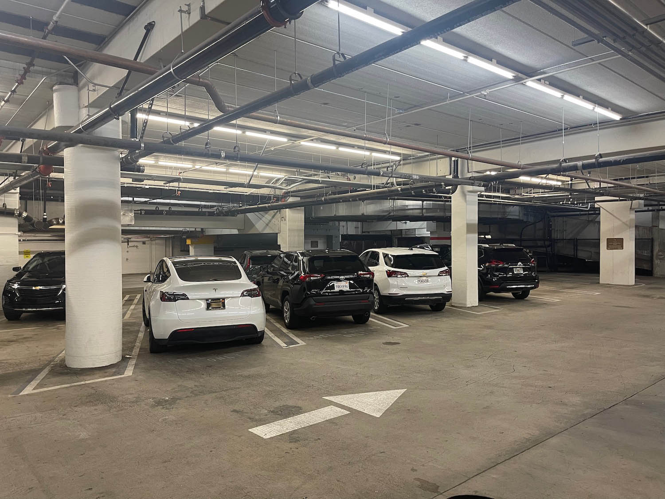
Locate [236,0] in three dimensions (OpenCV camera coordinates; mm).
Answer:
(-845, -2200, 3992)

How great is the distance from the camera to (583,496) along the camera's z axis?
2.98m

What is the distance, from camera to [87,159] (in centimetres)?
652

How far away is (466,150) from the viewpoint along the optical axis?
41.8 ft

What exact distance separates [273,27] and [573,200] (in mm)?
21272

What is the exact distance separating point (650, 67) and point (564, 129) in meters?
5.29

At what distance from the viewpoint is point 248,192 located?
18.4 m

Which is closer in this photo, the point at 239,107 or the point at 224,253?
the point at 239,107

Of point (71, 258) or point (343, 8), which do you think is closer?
point (343, 8)

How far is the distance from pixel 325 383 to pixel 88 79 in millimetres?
5017

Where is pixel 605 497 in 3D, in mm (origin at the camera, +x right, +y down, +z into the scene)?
(1792, 1624, 2963)

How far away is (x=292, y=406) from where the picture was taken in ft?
15.7

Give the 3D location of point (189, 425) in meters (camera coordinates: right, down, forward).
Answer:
(-1.35, 1.67, 4.28)

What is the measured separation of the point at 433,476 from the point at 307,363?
11.6ft

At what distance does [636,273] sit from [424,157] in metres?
18.6

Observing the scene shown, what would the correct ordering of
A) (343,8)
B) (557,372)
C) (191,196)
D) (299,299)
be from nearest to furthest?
1. (343,8)
2. (557,372)
3. (299,299)
4. (191,196)

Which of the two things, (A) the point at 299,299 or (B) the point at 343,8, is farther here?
(A) the point at 299,299

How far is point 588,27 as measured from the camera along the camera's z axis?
524cm

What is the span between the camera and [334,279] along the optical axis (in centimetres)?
884

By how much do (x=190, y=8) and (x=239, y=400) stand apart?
161 inches

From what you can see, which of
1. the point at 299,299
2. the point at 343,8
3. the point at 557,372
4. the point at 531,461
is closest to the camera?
the point at 531,461

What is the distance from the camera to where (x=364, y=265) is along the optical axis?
9375 millimetres

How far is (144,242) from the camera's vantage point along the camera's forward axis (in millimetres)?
28469
